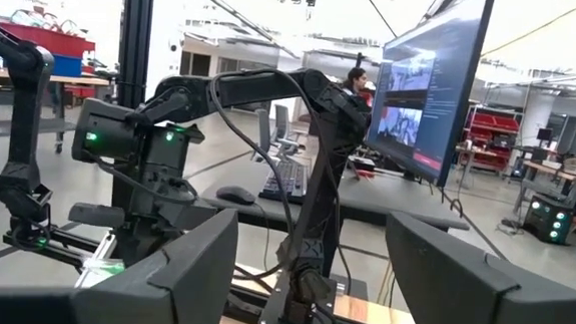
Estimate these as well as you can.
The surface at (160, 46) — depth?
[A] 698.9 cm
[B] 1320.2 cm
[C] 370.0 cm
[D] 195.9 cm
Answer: C
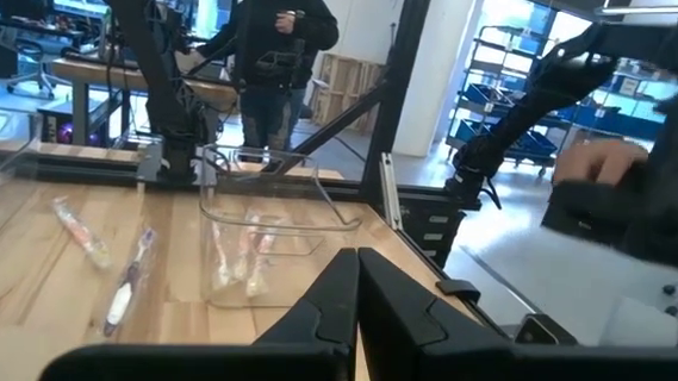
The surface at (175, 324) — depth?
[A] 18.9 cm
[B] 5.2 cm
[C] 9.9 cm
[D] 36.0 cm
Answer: D
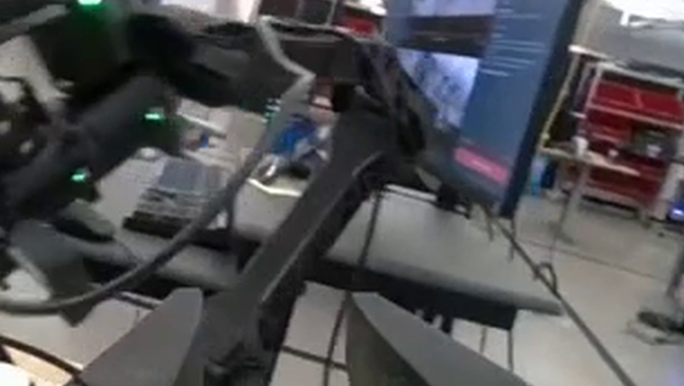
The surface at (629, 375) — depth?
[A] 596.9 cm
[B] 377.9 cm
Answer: B
